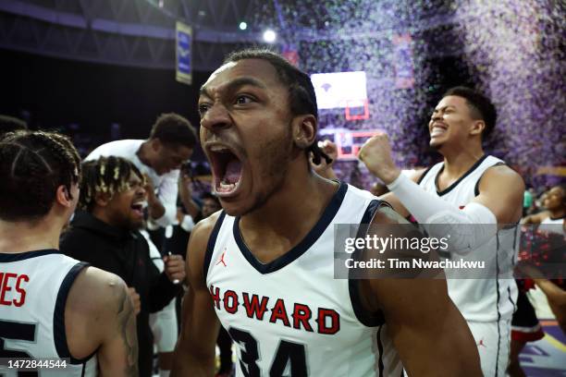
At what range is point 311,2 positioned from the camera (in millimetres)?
17578

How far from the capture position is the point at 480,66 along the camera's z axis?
16.6m

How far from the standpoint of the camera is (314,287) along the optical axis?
137cm

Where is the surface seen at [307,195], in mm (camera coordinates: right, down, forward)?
(75, 21, 1500)

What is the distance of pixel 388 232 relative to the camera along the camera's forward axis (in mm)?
1341

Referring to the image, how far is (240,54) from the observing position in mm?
1501

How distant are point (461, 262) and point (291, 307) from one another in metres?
1.50

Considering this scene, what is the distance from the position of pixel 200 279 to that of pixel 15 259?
22.9 inches

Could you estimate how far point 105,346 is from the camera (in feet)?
5.06

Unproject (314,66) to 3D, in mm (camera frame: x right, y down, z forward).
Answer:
(996, -3826, 15211)

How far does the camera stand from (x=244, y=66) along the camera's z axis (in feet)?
4.69

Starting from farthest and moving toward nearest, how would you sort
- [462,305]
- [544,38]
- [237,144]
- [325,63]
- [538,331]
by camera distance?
1. [325,63]
2. [544,38]
3. [538,331]
4. [462,305]
5. [237,144]

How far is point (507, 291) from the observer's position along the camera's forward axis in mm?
2514

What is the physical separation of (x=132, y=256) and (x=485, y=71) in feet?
54.4

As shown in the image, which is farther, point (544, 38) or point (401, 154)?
point (401, 154)

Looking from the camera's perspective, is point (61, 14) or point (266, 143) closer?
point (266, 143)

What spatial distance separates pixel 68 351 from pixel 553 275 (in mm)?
3184

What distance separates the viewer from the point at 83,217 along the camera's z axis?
7.87ft

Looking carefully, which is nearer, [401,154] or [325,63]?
[325,63]

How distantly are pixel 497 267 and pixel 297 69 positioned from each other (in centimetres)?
165

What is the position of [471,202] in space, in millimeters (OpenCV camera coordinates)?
(900, 69, 2330)

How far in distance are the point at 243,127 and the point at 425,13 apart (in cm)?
1590

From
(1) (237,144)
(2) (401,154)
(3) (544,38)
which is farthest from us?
(2) (401,154)
